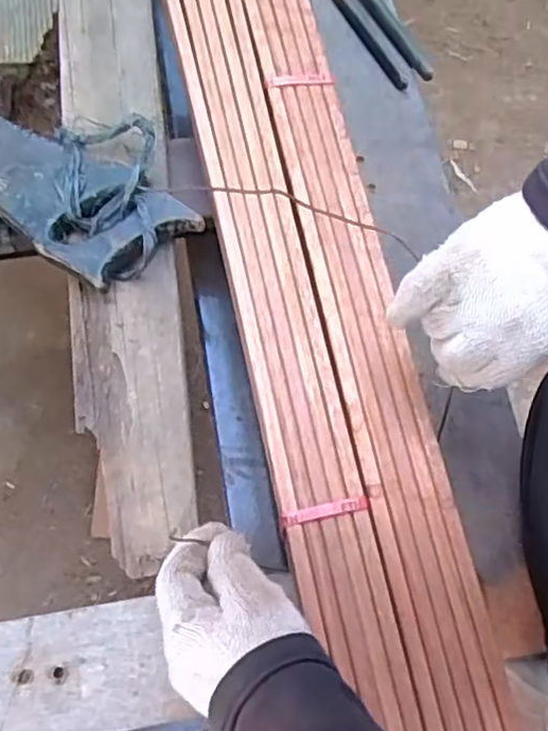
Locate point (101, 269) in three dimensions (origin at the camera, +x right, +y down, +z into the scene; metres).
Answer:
(-0.139, -0.077, 0.567)

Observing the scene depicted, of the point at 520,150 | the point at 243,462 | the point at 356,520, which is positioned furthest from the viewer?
the point at 520,150

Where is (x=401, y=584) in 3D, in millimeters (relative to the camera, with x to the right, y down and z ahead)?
(86, 148, 464)

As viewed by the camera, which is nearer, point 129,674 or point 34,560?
point 129,674

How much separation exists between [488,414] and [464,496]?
3.00 inches

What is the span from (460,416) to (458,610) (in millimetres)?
172

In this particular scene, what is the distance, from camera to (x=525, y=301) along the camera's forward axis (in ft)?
1.33

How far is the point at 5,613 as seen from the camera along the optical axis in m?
1.25

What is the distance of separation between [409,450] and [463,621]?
0.12m

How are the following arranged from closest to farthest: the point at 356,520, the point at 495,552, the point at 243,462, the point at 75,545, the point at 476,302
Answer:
the point at 476,302, the point at 356,520, the point at 495,552, the point at 243,462, the point at 75,545

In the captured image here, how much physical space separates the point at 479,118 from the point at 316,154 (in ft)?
3.94

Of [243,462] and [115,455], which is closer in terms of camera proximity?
[115,455]

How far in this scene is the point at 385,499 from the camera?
1.579 ft

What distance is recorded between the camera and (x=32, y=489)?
1.33 m

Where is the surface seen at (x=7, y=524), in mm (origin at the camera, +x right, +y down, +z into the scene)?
(-503, 303, 1319)

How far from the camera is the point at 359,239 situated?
0.55 metres

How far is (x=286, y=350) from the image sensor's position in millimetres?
522

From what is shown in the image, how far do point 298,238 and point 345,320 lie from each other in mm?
78

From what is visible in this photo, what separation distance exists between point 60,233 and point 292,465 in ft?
0.93

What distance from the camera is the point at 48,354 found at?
142.3 cm

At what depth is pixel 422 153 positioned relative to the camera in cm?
67.6

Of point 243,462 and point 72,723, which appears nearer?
point 72,723

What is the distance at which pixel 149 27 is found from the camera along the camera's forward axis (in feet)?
2.22
